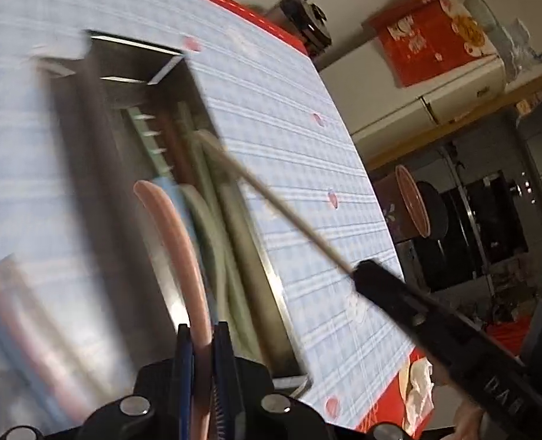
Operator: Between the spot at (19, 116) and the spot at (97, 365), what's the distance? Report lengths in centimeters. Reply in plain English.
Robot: The distance from the spot at (19, 116) to the spot at (97, 365) is 16 cm.
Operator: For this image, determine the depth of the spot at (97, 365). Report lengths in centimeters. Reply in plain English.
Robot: The z-distance from the camera to the spot at (97, 365) is 17 cm.
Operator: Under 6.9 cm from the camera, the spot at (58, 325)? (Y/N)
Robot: N
